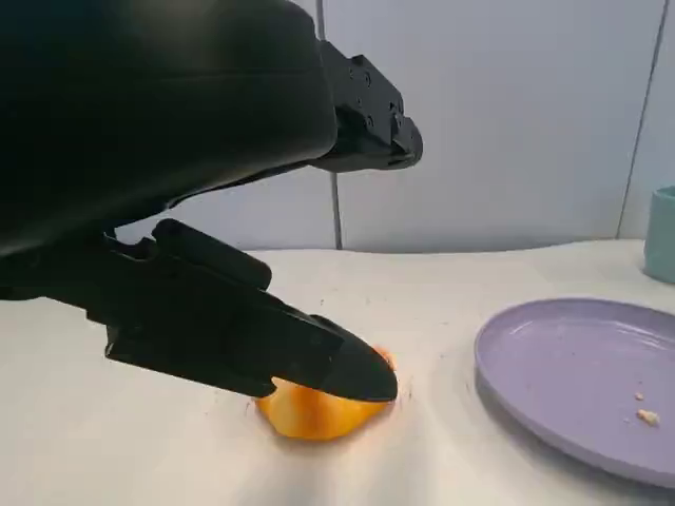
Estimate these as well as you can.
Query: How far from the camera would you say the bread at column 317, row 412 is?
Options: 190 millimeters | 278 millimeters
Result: 278 millimeters
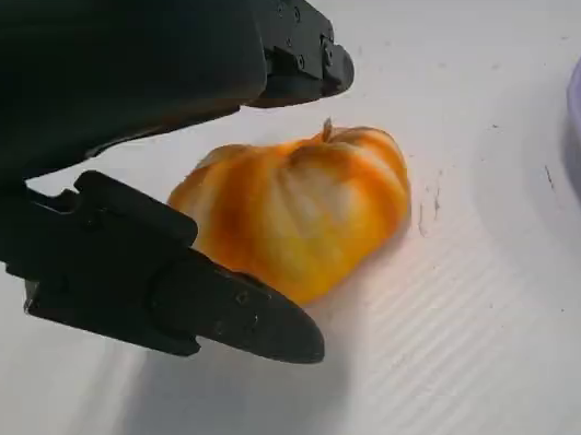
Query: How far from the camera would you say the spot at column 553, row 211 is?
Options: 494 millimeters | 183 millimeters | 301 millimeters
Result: 183 millimeters
